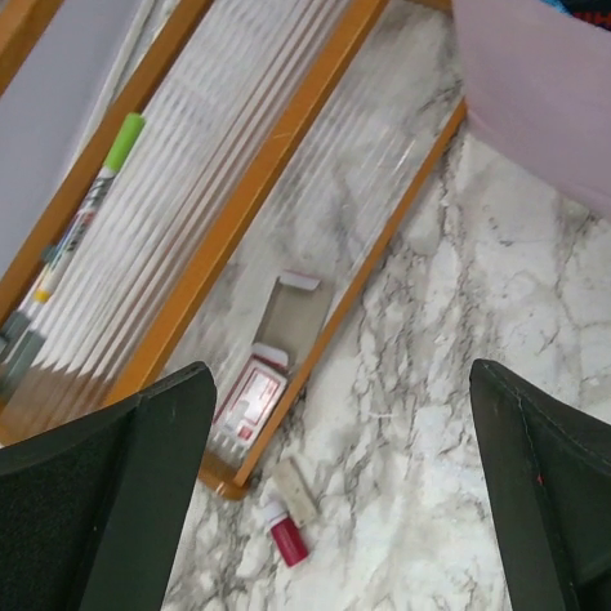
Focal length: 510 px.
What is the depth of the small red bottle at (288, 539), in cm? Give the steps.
Real span ≈ 5.3 cm
Endpoints: (269, 501), (300, 562)
Span in the image = √((300 - 269)² + (562 - 501)²) = 68 px
Distance = focal length · real span / span in the image = 510 · 5.3 / 68 = 39.8 cm
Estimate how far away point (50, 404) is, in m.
0.334
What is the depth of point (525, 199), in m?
0.429
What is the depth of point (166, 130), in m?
0.540
